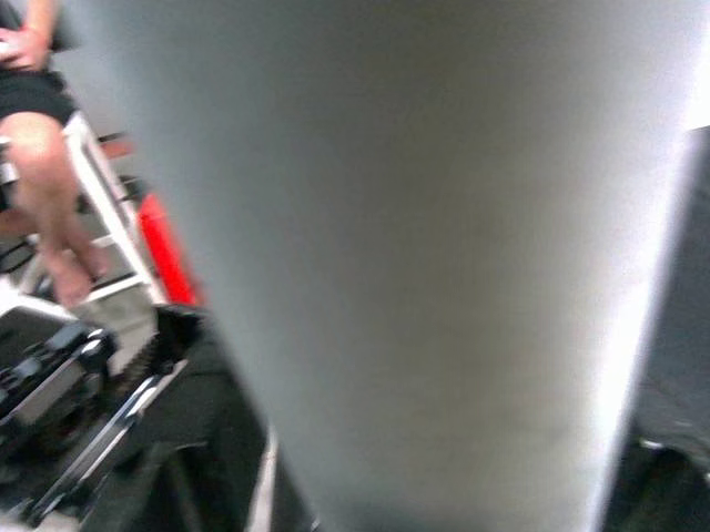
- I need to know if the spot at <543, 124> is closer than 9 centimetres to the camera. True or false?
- True
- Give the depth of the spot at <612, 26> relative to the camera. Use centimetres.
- Approximately 5.5 centimetres.
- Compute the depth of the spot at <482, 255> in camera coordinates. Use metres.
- Around 0.062 metres.
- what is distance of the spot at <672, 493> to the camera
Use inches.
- Roughly 2.5 inches from the viewpoint.
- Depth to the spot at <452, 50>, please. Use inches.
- About 2.1 inches.
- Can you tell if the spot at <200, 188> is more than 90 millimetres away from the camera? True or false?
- False
